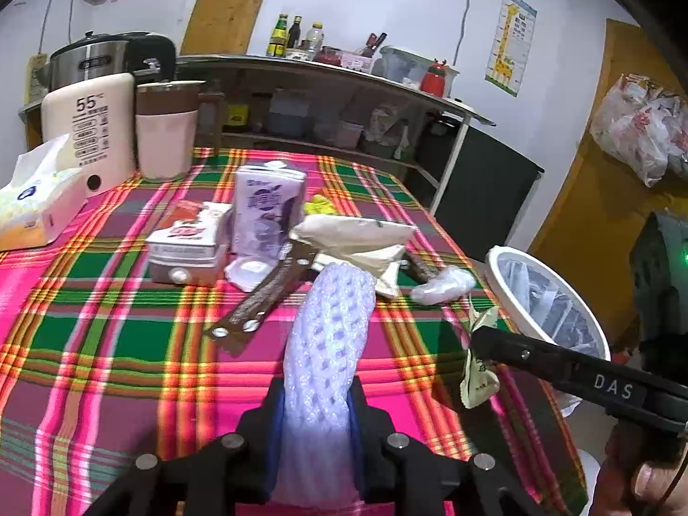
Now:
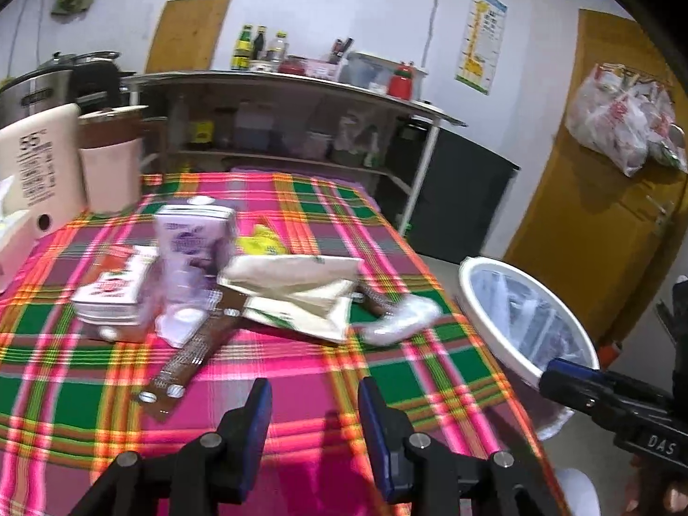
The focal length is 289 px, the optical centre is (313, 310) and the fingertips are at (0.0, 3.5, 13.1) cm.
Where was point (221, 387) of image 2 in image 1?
[293, 327]
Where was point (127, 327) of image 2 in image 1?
[200, 270]
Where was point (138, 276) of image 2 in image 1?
[212, 225]
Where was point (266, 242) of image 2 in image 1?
[326, 209]
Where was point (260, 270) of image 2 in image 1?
[330, 228]
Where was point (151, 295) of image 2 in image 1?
[223, 244]
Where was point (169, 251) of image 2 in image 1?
[244, 206]
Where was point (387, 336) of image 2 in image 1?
[432, 297]
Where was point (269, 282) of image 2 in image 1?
[335, 240]
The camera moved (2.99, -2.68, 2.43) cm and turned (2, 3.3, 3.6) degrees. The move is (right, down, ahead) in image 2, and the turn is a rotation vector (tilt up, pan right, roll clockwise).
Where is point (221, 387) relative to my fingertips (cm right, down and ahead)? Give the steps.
Match in image 1: (293, 327)
Lens distortion: too large to triangulate
Depth ≈ 15.8 cm
Right of the camera ≈ -5.3 cm
Down from the camera ≈ 4.5 cm
From the fingertips = (right, down, depth) - fingertips = (-5.3, 4.5, 15.8) - (0.0, 3.5, 13.1) = (-5.3, 1.0, 2.7) cm
Would closing now pinch that exact spot? no
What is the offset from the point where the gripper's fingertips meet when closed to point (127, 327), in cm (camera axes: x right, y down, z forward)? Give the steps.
Match in image 1: (200, 270)
Lens distortion: too large to triangulate
Depth ≈ 15.5 cm
Right of the camera ≈ -11.8 cm
Down from the camera ≈ 1.1 cm
From the fingertips = (right, down, depth) - fingertips = (-11.8, 1.1, 15.5) - (0.0, 3.5, 13.1) = (-11.8, -2.4, 2.4) cm
Would closing now pinch that exact spot? no
